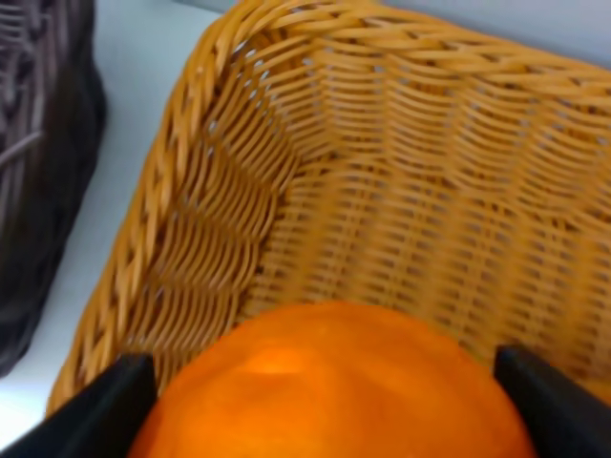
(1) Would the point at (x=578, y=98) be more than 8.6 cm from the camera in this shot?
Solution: Yes
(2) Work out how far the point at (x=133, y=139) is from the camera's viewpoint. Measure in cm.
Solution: Roughly 25.6 cm.
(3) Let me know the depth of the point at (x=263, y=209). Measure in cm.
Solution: 23.5 cm, roughly.
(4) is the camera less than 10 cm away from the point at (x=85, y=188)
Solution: No
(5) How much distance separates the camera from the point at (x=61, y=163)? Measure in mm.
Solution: It's about 212 mm away.
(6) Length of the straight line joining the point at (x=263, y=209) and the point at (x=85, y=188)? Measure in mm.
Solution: That's roughly 81 mm.
